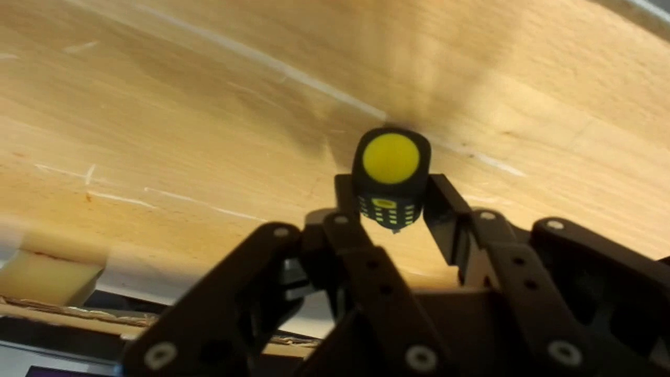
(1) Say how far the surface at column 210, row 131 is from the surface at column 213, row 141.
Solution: 0.7 centimetres
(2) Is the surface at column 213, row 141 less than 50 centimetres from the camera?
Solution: Yes
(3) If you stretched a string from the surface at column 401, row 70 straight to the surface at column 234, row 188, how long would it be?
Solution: 12.3 centimetres
